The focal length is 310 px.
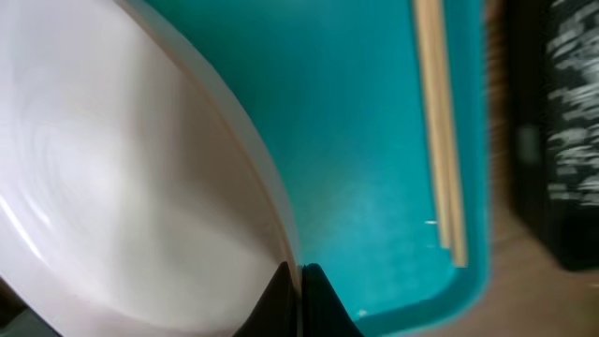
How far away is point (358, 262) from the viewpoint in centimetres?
22.8

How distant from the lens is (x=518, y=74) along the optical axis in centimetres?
17.0

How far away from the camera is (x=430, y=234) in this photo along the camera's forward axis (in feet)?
0.73

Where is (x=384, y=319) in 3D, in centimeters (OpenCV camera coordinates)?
(6.9, 12.3, 24.8)

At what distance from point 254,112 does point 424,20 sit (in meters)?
0.11

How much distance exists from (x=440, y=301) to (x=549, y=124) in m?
0.15

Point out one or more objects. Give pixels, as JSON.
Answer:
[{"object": "plate", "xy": [123, 178]}]

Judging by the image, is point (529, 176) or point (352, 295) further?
point (352, 295)

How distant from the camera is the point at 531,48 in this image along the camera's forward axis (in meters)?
0.16

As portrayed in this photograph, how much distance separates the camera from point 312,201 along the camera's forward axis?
204mm

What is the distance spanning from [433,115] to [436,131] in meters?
0.01

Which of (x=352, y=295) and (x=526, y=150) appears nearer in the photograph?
(x=526, y=150)

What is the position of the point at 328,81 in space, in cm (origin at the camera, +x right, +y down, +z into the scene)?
(1.6, -5.0, 17.4)

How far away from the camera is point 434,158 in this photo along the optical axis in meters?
0.20

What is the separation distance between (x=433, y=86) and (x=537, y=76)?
50mm

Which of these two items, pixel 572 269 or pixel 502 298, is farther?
pixel 502 298

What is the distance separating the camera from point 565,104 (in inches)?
7.47

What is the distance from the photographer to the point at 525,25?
0.508 feet
